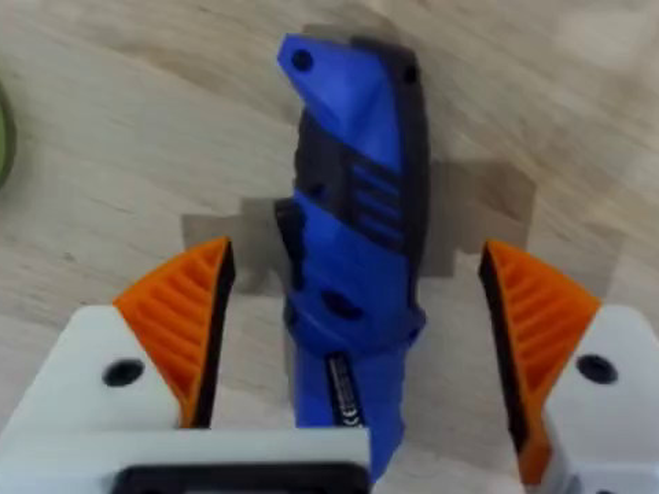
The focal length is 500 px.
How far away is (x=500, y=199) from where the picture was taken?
198 mm

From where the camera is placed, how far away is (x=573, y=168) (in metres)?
0.190

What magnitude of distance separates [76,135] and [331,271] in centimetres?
11.1

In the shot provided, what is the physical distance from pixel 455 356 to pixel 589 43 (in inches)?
5.65

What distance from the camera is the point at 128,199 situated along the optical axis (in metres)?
0.207

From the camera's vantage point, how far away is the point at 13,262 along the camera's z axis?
22.5 cm

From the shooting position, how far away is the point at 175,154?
0.646ft

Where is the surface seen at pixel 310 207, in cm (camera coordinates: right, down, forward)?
(-0.7, -1.5, 19.0)

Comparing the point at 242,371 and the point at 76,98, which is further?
the point at 242,371

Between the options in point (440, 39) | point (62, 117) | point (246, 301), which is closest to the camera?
point (440, 39)

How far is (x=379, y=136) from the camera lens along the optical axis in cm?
18.2

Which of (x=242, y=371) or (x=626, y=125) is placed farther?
(x=242, y=371)

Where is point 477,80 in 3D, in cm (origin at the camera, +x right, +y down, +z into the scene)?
(5.3, -6.0, 17.6)

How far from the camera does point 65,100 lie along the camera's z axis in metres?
0.189

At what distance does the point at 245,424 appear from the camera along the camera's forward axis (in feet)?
0.873

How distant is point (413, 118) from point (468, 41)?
32 millimetres

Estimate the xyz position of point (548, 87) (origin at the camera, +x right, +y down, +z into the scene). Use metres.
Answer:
(0.078, -0.057, 0.176)

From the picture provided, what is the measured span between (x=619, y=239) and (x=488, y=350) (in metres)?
0.076

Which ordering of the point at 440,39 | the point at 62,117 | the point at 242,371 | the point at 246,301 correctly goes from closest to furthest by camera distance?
the point at 440,39
the point at 62,117
the point at 246,301
the point at 242,371

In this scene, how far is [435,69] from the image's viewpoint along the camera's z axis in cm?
17.6

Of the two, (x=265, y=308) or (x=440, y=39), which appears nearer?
(x=440, y=39)

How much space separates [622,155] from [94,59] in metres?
0.198

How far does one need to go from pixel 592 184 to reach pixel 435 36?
85 mm
